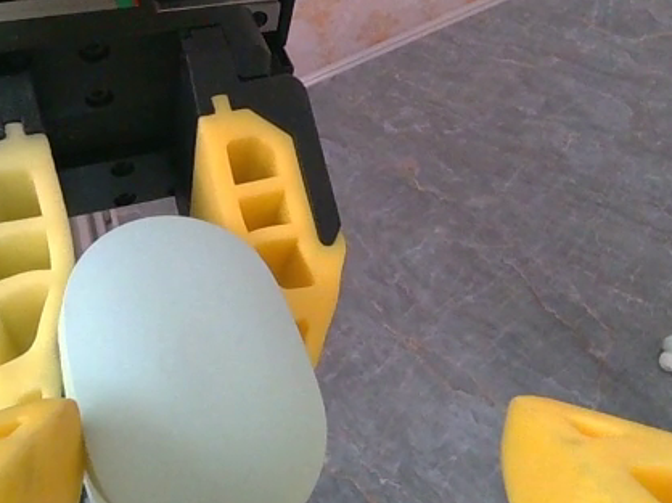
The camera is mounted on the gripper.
gripper to the case @ (193, 389): go left or go right? Tell me briefly.
=> My answer: left.
How far in the gripper's pointing direction does the case @ (193, 389) lie beyond the fingertips? Tell me briefly.
=> The case @ (193, 389) is 0.8 cm ahead.
